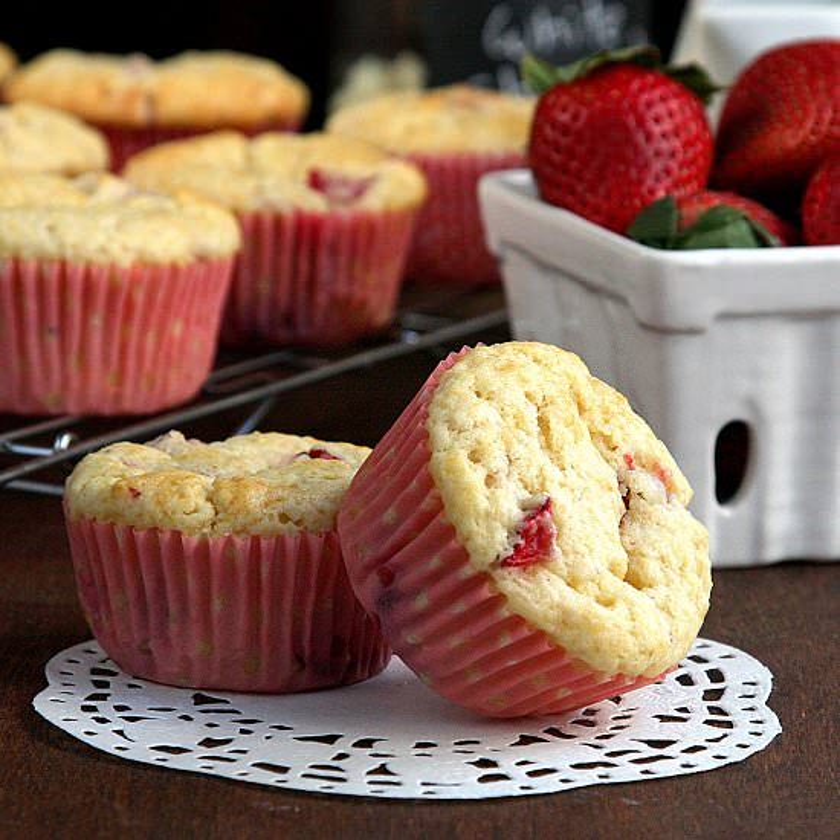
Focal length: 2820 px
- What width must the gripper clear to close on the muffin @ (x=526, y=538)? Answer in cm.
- Best guess: 7.1 cm.
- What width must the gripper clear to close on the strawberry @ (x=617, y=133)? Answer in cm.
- Best guess: 4.4 cm.
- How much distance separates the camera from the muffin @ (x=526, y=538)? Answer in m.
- The camera is 0.531 m from the muffin @ (x=526, y=538).
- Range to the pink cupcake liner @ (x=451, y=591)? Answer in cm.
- Maybe 53.7 cm.
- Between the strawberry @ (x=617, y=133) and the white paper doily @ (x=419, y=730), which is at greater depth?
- It's the strawberry.
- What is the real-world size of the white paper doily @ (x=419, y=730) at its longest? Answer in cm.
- I make the white paper doily @ (x=419, y=730) about 14.4 cm.
